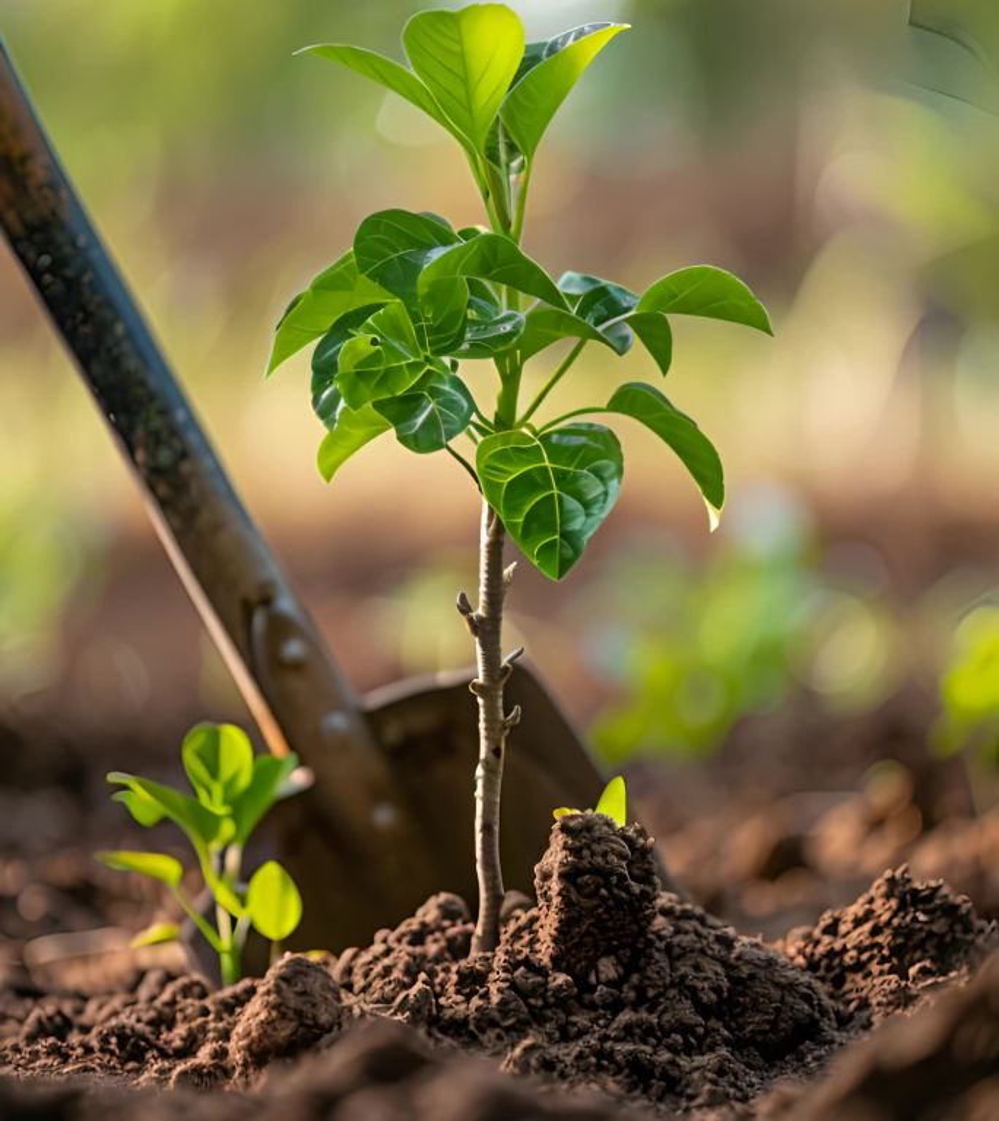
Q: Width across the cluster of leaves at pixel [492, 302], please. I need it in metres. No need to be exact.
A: Roughly 0.25 m.
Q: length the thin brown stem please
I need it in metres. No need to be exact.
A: Roughly 0.20 m.
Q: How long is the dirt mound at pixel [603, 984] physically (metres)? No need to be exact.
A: Roughly 0.22 m.
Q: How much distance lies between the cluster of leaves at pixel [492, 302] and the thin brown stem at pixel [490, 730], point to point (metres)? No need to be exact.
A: Roughly 0.20 m.
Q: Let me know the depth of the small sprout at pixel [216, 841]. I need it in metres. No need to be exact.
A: Roughly 1.08 m.
